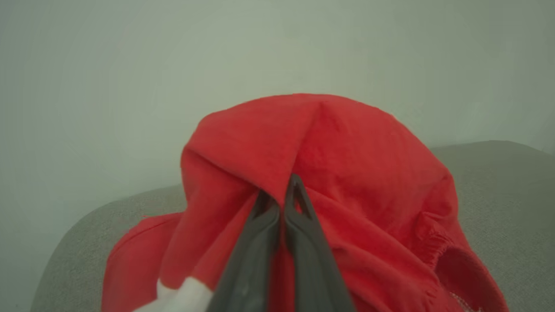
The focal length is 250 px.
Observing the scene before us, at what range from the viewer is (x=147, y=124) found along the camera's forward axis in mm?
341

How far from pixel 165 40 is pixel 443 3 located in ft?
1.318

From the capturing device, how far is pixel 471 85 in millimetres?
506

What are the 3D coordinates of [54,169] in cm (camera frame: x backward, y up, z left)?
(-33.2, -1.7, 29.3)

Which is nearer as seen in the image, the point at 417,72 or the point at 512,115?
the point at 417,72

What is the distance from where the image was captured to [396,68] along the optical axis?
414mm

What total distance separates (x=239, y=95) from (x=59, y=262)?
29.2 centimetres

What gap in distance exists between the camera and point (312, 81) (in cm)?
38.0

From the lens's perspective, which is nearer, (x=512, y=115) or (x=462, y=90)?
(x=462, y=90)

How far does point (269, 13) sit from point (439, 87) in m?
0.365

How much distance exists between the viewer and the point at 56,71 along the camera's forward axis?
279 millimetres

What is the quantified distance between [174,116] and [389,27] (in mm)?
334

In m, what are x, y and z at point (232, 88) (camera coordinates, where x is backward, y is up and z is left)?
(-0.352, 0.092, 0.062)

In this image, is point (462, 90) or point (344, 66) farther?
point (462, 90)

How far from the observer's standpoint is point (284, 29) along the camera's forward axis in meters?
0.330

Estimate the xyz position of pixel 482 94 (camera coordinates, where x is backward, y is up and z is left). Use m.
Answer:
(-0.538, 0.142, -0.463)

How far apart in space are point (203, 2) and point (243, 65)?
0.262ft

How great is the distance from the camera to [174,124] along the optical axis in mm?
353

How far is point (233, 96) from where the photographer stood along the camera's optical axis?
1.177 feet

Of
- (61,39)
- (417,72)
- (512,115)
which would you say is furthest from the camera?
(512,115)

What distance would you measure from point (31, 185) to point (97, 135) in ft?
0.386

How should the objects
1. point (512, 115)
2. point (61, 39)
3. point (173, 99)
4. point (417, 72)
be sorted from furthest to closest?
point (512, 115) → point (417, 72) → point (173, 99) → point (61, 39)

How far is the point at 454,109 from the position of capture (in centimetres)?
53.5
